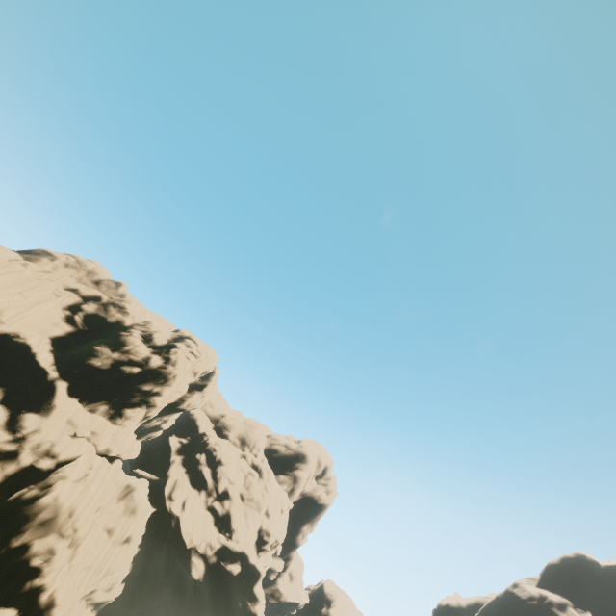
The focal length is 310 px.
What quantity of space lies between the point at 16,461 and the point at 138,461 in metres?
30.2

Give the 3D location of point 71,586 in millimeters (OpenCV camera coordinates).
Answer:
(-23100, 27240, 30109)

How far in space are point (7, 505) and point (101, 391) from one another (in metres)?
13.6

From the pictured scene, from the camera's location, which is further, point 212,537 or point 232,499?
point 232,499

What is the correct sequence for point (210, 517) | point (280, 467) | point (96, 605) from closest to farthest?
point (96, 605) → point (210, 517) → point (280, 467)

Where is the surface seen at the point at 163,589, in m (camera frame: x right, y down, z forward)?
(-18.37, 35.71, 39.06)

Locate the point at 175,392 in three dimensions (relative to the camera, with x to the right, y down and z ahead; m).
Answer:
(-19.94, 12.69, 46.41)

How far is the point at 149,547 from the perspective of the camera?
134ft

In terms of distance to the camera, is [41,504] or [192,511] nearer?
[41,504]

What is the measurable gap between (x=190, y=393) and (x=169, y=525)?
59.8ft

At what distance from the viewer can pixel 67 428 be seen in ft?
110

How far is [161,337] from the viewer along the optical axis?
1833 inches

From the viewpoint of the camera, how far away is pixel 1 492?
90.5 feet

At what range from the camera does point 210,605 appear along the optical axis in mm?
39781

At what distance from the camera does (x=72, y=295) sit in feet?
150

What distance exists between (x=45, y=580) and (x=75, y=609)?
23.5 feet

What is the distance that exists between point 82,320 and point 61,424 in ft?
54.7

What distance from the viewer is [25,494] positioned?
27.6 meters

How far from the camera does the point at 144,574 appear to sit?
39.0 m

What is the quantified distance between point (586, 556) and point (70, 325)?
355 ft

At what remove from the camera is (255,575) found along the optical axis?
138ft

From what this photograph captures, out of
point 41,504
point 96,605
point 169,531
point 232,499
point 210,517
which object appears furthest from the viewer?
point 232,499

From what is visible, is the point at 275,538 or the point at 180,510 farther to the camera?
the point at 275,538
